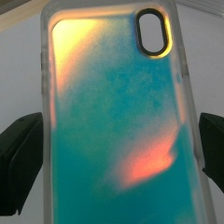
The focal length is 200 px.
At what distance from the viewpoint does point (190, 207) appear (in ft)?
0.27

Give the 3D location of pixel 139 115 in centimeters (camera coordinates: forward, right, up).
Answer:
(8.7, 1.2, -0.1)

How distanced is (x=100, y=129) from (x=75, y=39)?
0.142 ft

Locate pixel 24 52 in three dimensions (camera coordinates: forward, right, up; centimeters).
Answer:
(28.1, -12.4, 8.4)

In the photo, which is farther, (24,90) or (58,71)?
(24,90)

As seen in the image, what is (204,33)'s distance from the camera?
28.7 centimetres

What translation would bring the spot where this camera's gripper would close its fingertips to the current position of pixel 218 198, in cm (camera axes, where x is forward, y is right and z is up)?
(4.3, 7.7, -5.8)

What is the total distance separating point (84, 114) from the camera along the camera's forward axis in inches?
3.39

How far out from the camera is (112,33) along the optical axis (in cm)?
9.5

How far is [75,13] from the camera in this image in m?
0.10

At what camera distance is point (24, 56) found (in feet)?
0.90

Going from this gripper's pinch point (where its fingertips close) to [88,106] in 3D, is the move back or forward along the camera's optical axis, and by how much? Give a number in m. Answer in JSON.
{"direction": "back", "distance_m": 0.027}

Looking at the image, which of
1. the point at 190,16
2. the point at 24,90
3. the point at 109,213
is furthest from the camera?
the point at 190,16

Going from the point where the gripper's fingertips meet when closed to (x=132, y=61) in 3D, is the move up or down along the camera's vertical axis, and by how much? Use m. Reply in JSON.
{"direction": "up", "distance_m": 0.031}

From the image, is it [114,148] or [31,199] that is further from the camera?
[31,199]

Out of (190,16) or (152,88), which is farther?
(190,16)

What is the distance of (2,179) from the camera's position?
0.211 feet

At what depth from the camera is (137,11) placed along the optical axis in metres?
0.10

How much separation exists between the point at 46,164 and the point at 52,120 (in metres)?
0.02

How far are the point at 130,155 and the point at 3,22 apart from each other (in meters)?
0.41

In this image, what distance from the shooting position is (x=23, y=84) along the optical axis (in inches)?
9.60

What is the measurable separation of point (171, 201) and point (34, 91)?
0.20m

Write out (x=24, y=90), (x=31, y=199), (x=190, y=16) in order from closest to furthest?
(x=31, y=199) < (x=24, y=90) < (x=190, y=16)

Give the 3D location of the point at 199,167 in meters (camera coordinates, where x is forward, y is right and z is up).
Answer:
(0.084, 0.035, -0.023)

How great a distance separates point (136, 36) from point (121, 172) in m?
0.06

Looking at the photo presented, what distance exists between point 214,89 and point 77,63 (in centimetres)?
18.6

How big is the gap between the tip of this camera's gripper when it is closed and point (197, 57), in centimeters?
19.2
